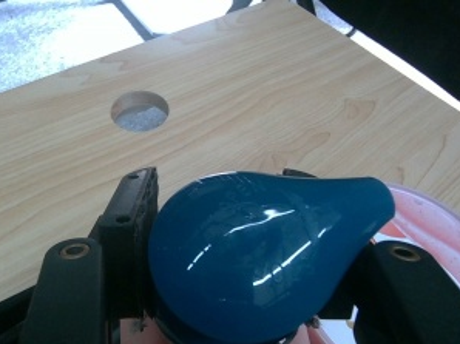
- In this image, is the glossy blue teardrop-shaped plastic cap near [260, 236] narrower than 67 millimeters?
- yes
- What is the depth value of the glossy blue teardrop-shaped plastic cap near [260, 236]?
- 7 centimeters
